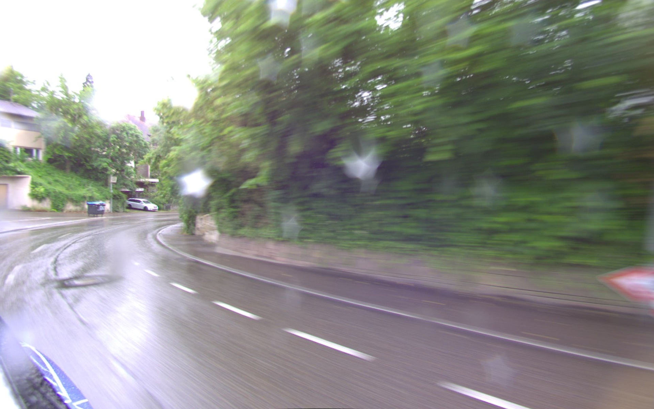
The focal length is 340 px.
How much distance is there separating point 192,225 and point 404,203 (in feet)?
48.2

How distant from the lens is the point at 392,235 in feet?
22.3

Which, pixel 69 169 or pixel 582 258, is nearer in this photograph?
pixel 582 258

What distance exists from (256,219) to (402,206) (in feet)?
16.6

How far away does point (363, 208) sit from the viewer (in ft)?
23.9

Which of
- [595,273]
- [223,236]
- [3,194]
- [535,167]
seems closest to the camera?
[595,273]

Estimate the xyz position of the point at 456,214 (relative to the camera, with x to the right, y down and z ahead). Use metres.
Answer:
(2.32, 0.19, 5.87)

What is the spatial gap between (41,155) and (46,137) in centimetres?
469

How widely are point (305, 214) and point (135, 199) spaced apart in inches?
1846

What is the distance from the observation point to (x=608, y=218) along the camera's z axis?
444 centimetres

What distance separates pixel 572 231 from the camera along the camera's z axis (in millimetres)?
4724

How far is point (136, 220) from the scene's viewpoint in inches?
1280

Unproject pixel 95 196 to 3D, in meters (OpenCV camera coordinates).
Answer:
(-24.92, -0.78, 37.44)

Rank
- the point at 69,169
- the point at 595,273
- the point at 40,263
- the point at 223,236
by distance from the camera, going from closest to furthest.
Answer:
1. the point at 595,273
2. the point at 40,263
3. the point at 223,236
4. the point at 69,169

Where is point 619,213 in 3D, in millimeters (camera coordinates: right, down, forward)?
(3887, 125, 4448)

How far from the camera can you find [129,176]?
4110 cm

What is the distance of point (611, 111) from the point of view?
4.08 meters

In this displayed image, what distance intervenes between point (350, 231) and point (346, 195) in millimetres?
788

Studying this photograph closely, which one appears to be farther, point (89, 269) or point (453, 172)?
point (89, 269)

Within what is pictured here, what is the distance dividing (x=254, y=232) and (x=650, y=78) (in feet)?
29.3

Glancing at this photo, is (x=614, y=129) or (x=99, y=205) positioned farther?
(x=99, y=205)

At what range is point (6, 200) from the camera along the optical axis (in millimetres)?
31284

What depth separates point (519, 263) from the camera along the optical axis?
5.30m
